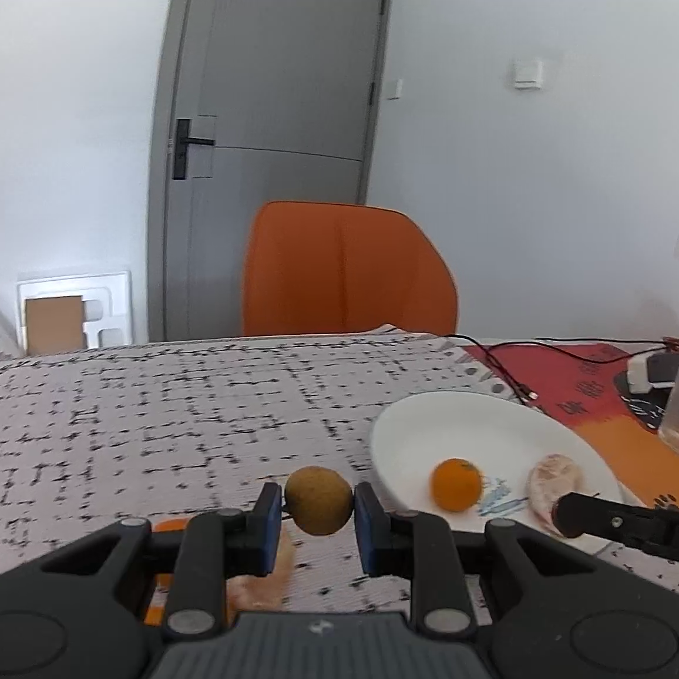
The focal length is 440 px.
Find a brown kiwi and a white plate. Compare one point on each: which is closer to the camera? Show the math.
Brown kiwi: at (319, 500), depth: about 13.4 cm
White plate: at (442, 427), depth: about 36.2 cm
Comparison: 13.4 < 36.2
Closer: brown kiwi
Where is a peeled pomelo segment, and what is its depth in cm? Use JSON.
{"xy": [551, 487], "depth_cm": 29.6}
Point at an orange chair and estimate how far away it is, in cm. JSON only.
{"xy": [348, 271], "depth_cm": 84.4}
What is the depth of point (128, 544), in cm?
8.1
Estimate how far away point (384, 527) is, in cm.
10.5
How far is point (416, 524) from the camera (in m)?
0.099
